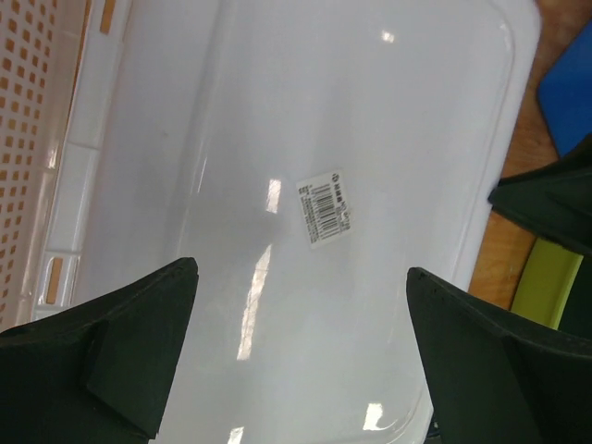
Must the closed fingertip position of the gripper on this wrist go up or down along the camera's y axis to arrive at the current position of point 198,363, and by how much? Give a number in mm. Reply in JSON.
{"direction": "down", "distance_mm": 56}

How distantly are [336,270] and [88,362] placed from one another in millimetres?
158

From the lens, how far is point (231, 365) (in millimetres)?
201

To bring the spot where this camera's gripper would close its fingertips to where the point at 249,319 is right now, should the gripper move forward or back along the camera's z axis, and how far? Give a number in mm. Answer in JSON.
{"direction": "forward", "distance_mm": 54}

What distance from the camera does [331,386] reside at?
0.759 ft

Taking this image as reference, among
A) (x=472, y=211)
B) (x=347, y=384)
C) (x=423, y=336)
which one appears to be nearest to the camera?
(x=423, y=336)

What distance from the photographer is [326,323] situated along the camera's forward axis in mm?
222

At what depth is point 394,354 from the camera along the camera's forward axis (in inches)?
9.79

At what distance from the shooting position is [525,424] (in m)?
0.069

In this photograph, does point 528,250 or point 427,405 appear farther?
point 528,250

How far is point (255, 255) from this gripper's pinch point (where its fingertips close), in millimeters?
58

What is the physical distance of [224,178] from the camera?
7.54 inches

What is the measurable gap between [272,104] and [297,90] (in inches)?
0.61

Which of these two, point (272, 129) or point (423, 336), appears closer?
point (423, 336)

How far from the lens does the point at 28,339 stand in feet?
0.209

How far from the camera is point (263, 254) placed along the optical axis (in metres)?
0.202

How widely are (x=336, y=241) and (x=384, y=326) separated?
0.071m

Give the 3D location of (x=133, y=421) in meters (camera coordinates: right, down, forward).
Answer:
(-0.045, 0.053, 0.096)

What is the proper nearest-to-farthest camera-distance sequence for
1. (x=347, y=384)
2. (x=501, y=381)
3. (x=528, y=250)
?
(x=501, y=381), (x=347, y=384), (x=528, y=250)

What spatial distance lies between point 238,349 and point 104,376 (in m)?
0.127

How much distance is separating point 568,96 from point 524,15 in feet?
0.947

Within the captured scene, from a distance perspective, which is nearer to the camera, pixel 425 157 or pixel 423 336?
pixel 423 336

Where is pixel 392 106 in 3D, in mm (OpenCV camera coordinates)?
(54, -70, 214)

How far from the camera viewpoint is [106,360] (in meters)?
0.082

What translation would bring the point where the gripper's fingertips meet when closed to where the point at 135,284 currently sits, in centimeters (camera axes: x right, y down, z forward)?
(-5.1, 0.0, -3.8)

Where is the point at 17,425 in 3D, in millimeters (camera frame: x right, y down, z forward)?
(-49, 34, 61)

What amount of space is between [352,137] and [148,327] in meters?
0.151
